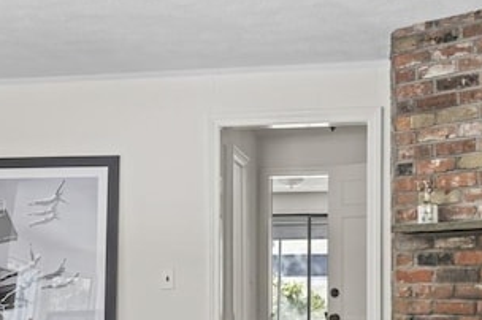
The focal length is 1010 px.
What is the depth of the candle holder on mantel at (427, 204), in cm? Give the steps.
Edge pixels: (427, 180), (426, 224)
Physical size: about 19.4 cm
Size in the image = sqrt((427 - 426)^2 + (224 - 180)^2) = 44 px
Depth = focal length * physical size / size in the image = 1010 * 19.4 / 44 = 445.3 cm
